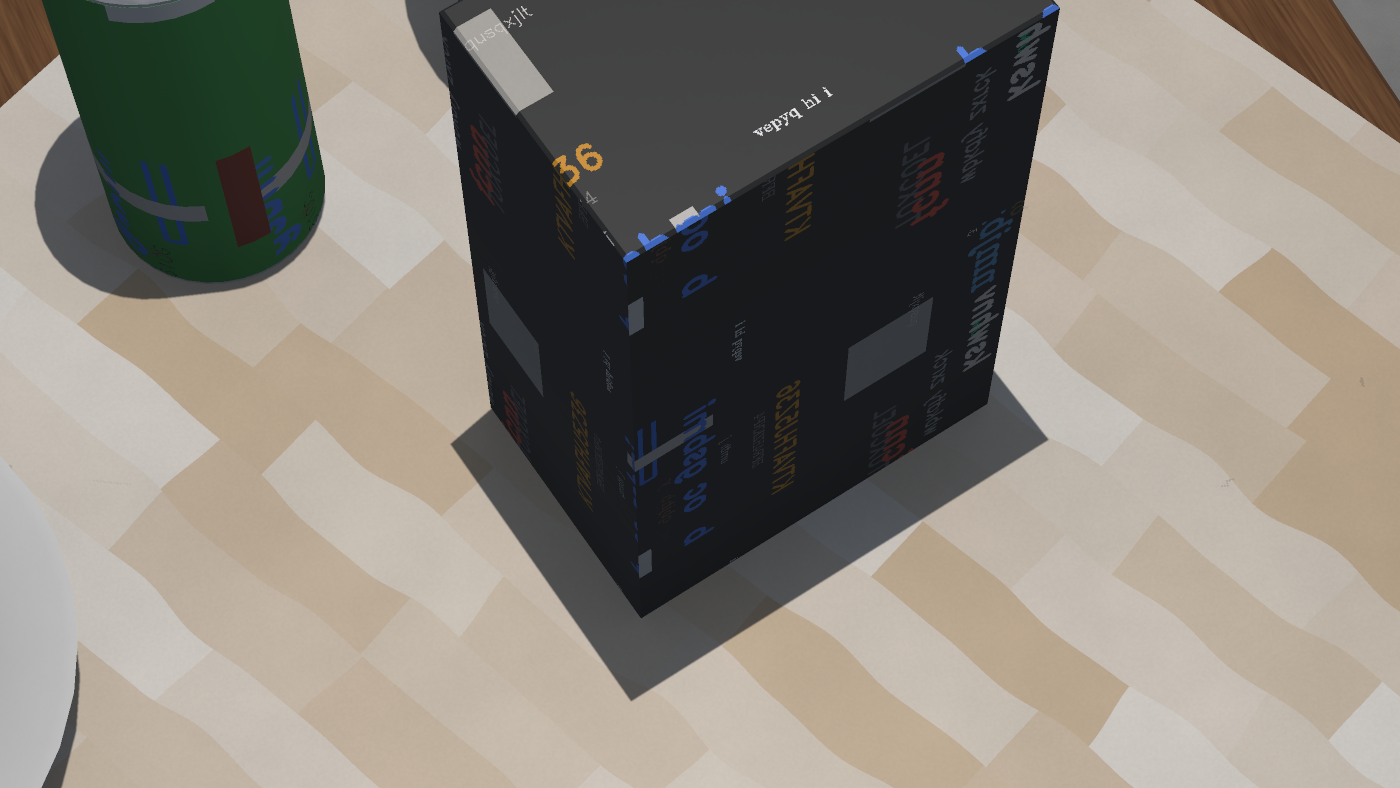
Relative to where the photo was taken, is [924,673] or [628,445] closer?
[628,445]

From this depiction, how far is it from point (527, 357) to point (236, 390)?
101 millimetres

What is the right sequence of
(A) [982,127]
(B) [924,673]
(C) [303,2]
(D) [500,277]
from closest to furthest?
1. (A) [982,127]
2. (D) [500,277]
3. (B) [924,673]
4. (C) [303,2]

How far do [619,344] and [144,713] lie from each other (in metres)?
0.180

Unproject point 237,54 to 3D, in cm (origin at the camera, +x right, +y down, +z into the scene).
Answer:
(-10.2, -7.5, 72.3)

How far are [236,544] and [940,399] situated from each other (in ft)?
0.557

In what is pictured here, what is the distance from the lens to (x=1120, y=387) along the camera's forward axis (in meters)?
0.798

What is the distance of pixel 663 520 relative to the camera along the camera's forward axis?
728 mm

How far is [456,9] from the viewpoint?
634 millimetres

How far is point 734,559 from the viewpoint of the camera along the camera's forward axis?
77.6cm

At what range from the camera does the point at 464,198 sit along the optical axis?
70.0 cm

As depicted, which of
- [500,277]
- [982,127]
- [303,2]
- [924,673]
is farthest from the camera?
[303,2]

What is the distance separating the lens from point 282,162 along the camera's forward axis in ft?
2.537

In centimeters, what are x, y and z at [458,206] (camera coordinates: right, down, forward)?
(-6.0, -4.7, 81.9)

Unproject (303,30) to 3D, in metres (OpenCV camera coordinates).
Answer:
(-0.101, -0.093, 0.842)

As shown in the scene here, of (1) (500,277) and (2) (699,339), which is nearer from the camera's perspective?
(2) (699,339)

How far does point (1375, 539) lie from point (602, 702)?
0.187 metres

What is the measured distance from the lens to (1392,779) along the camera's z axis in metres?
0.754

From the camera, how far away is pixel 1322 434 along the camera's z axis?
792mm

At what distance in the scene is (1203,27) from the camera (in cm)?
84.2

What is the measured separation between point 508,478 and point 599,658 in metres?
0.051

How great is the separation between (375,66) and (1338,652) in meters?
0.281

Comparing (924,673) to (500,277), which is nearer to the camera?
(500,277)
